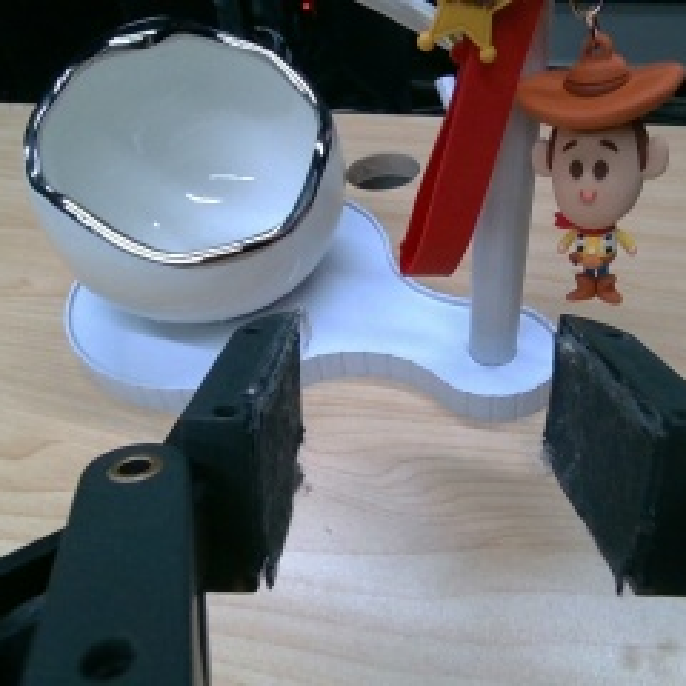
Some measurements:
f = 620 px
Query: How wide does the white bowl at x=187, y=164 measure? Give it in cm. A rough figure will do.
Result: 13 cm
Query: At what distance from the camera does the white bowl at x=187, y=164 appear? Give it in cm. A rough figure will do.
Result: 32 cm
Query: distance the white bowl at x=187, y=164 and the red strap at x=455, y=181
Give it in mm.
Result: 189 mm
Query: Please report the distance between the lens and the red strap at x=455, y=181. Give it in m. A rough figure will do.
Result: 0.18 m
